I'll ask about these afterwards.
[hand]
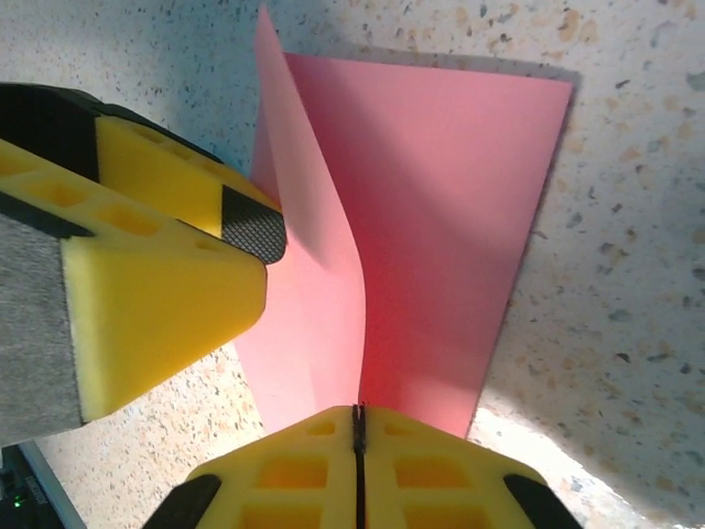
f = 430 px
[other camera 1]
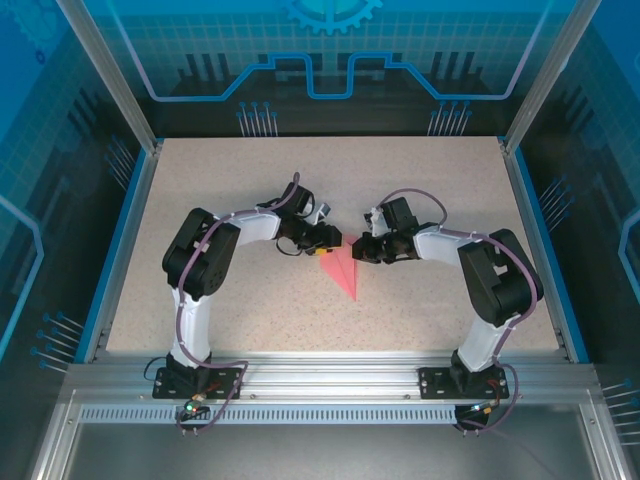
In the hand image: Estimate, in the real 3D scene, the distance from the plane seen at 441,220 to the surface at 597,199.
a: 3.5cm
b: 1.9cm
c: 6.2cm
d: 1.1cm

a

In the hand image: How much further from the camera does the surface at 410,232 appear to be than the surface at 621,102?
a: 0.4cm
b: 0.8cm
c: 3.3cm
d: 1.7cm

c

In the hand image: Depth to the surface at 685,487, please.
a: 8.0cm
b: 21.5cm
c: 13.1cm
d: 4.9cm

a

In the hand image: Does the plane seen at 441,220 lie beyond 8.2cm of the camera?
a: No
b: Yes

b

